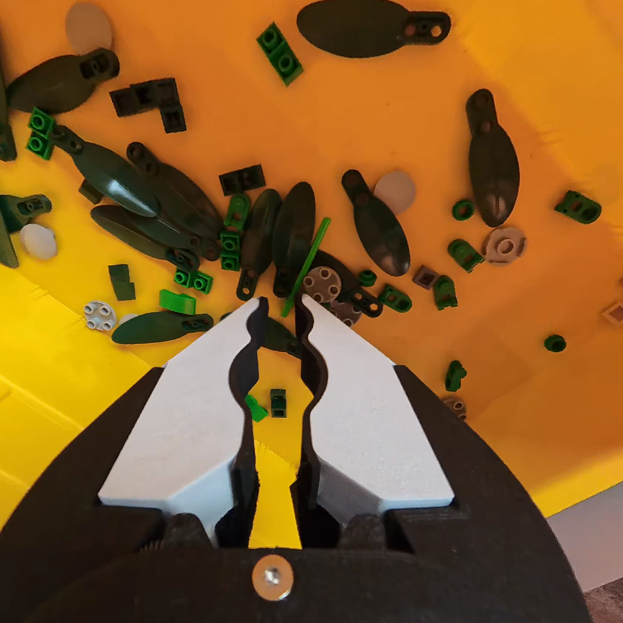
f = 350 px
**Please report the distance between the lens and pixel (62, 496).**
about 2.3 inches

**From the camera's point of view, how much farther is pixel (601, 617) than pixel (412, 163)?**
about 48.7 inches

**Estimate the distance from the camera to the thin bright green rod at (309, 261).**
about 5.7 inches

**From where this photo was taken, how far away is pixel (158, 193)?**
about 5.4 inches

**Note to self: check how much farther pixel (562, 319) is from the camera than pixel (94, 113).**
about 1.2 inches

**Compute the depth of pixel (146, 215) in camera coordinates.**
about 5.4 inches

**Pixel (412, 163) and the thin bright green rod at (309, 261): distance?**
about 2.1 inches

